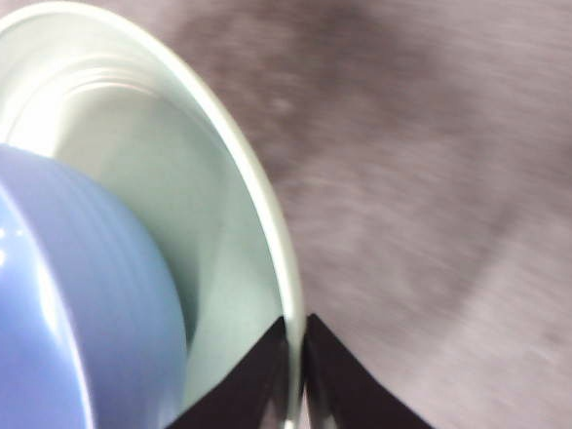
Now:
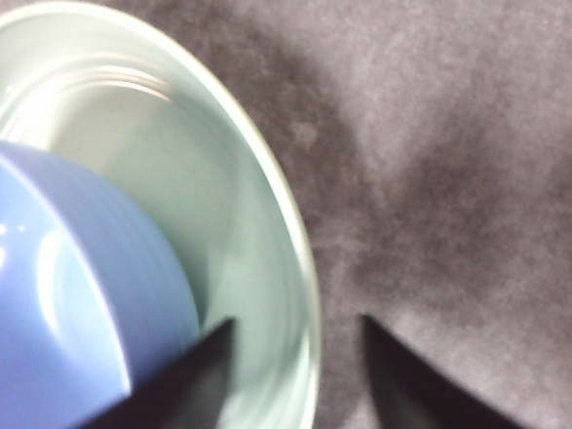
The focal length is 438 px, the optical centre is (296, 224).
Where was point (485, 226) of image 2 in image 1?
[399, 160]
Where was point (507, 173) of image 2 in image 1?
[410, 125]
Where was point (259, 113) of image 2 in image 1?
[259, 94]
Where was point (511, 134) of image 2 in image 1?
[411, 100]
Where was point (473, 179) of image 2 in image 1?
[390, 131]
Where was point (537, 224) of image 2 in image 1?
[428, 157]
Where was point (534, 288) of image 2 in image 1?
[428, 198]
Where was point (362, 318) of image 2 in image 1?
on the gripper
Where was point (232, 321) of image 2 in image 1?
on the gripper
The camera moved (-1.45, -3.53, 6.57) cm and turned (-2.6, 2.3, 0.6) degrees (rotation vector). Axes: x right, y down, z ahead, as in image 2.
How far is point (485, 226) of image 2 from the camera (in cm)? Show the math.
In image 1: (399, 160)
Lens distortion: small
With the camera's turn undone = (399, 160) rotated by (2.6, -2.3, -0.6) degrees = (381, 139)
Disparity in x = 381 - 485 = -104 px
Pixels from centre = 381 - 296 = 85 px
Depth = (focal length * move right - pixels from centre * move ahead) / disparity = (438 * (-1.45) - 85 * 6.57) / (-104) = (-635.1 - 558.45) / (-104) = -1193.55 / (-104) = 11.5 cm
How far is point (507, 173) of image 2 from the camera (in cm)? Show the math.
In image 1: (410, 125)
Lens distortion: small
With the camera's turn undone = (410, 125) rotated by (2.6, -2.3, -0.6) degrees = (391, 104)
Disparity in x = 391 - 507 = -116 px
Pixels from centre = 391 - 296 = 95 px
Depth = (focal length * move right - pixels from centre * move ahead) / disparity = (438 * (-1.45) - 95 * 6.57) / (-116) = (-635.1 - 624.15) / (-116) = -1259.25 / (-116) = 10.9 cm
